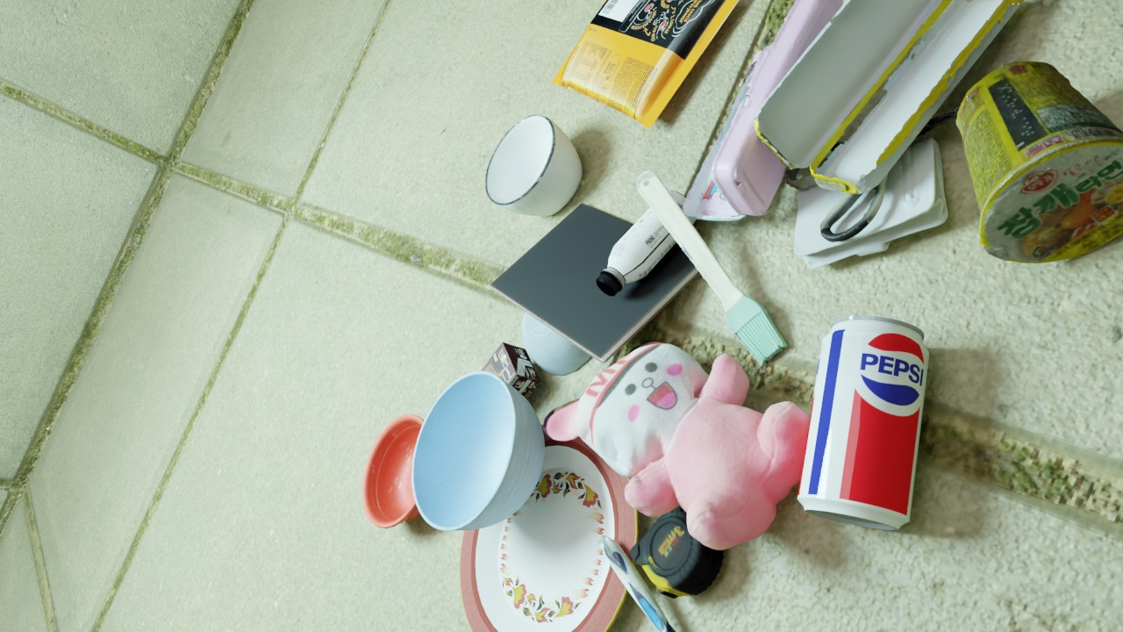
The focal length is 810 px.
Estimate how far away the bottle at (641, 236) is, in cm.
75.2
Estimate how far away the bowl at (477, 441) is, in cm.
77.1
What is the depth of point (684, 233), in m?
0.696
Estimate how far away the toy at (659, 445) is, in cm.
64.5
